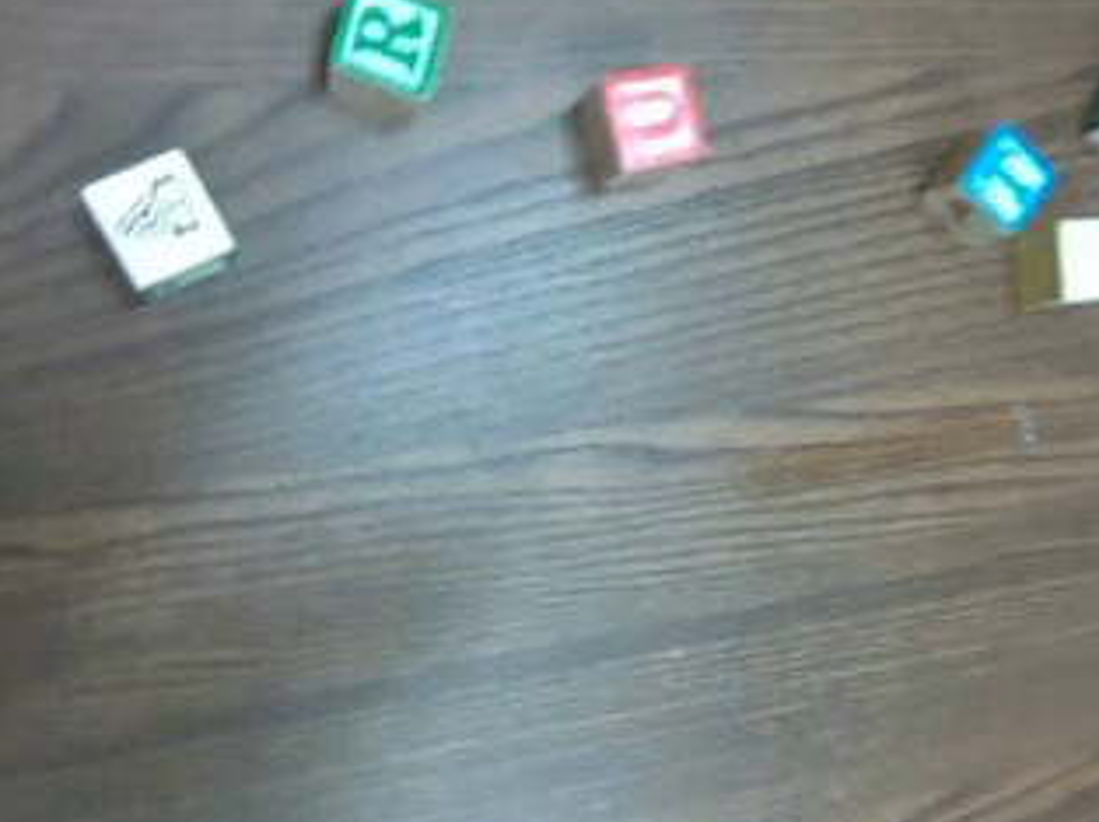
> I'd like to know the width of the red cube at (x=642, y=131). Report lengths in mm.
From the image, the width of the red cube at (x=642, y=131) is estimated at 41 mm.
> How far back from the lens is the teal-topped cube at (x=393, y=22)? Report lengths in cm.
From the viewpoint of this photo, the teal-topped cube at (x=393, y=22) is 33.5 cm away.
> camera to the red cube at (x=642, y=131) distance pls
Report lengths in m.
From the viewpoint of this photo, the red cube at (x=642, y=131) is 0.365 m away.
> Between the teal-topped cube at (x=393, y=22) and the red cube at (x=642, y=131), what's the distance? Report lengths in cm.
The red cube at (x=642, y=131) lies at a distance from the teal-topped cube at (x=393, y=22) of about 8.1 cm.
